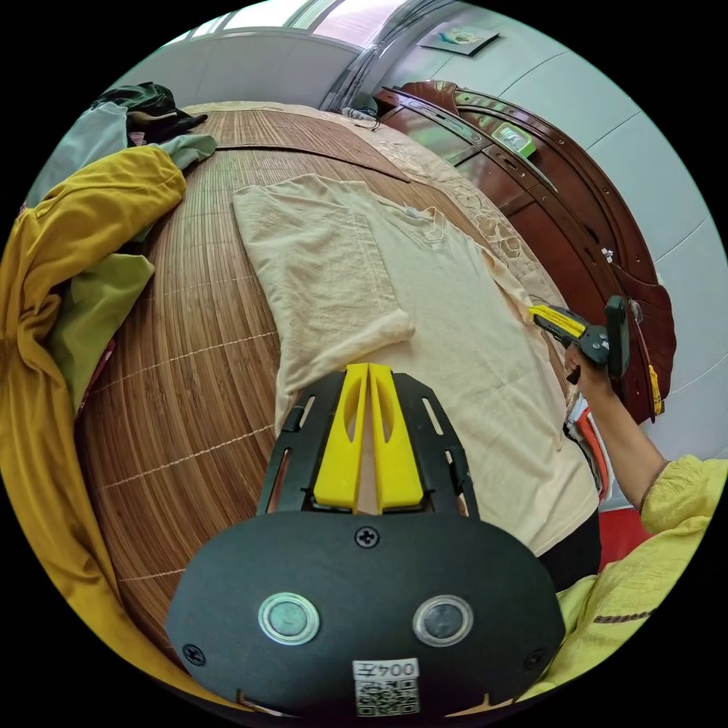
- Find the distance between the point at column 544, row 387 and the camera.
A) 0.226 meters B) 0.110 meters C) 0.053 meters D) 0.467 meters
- D) 0.467 meters
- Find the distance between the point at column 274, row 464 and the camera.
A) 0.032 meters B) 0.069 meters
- B) 0.069 meters
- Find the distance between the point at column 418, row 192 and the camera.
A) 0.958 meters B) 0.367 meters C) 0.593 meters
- C) 0.593 meters
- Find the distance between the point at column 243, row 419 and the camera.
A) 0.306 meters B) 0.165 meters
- B) 0.165 meters
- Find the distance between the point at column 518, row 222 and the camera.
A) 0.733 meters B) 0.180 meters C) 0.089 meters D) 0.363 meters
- A) 0.733 meters
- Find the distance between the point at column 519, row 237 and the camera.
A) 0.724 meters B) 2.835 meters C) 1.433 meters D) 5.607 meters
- A) 0.724 meters
